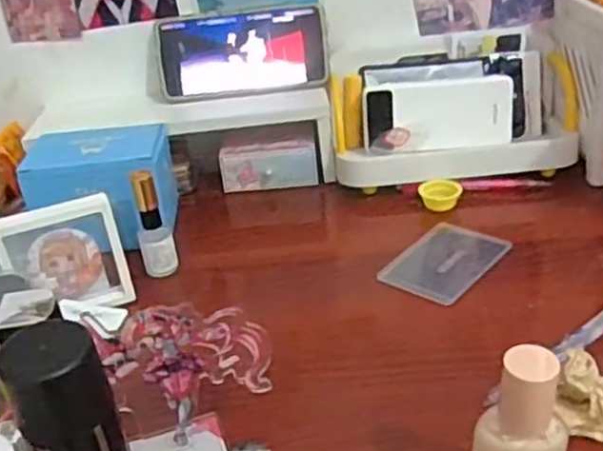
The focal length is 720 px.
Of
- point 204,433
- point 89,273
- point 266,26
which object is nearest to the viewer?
point 204,433

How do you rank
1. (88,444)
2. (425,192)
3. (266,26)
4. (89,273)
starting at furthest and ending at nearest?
(266,26), (425,192), (89,273), (88,444)

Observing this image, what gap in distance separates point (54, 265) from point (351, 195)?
300 millimetres

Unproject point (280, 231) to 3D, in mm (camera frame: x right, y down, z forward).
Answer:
(-22, 7, 757)

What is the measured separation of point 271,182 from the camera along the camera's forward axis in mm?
721

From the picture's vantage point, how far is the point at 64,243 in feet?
1.801

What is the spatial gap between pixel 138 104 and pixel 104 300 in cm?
25.9

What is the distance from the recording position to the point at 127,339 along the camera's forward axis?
382 millimetres

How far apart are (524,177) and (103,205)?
0.386m

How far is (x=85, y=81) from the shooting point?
744 mm

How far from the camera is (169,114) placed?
0.747 meters

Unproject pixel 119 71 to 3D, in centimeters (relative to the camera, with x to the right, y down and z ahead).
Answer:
(-18.5, -15.5, 74.2)

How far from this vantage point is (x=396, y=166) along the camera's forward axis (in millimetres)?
690

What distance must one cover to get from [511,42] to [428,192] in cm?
20.4

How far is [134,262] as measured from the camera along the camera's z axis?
60.6 centimetres

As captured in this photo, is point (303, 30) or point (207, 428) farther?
point (303, 30)

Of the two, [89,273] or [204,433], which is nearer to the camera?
[204,433]

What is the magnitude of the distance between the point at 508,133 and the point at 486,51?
0.311ft

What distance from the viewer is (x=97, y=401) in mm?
328

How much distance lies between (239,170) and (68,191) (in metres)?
0.171

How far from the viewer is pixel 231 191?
0.724 meters

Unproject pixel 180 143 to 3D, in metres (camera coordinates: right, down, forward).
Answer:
(-0.131, -0.088, 0.784)
